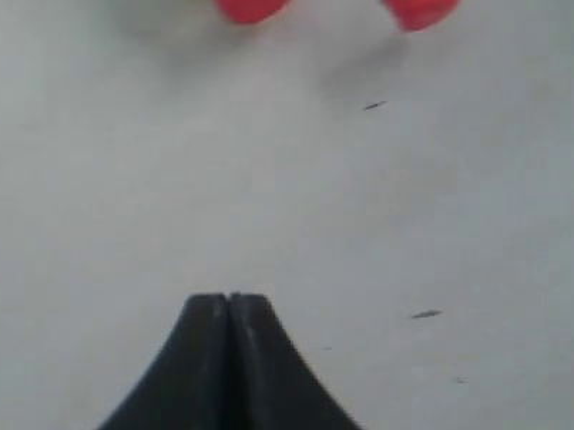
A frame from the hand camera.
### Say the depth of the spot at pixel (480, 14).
Estimated at 13.7in.

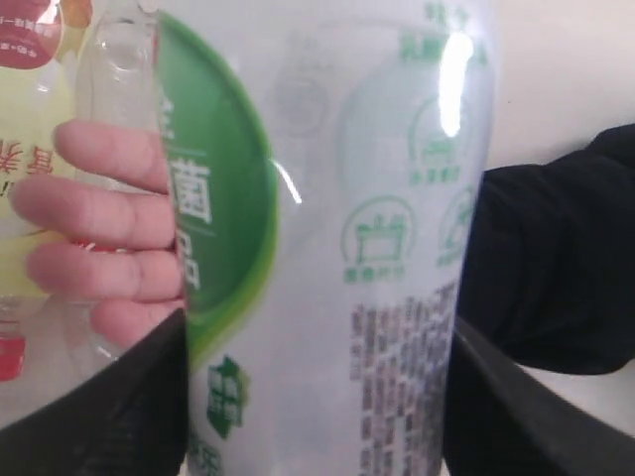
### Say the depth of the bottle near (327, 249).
Estimated at 2.8in.

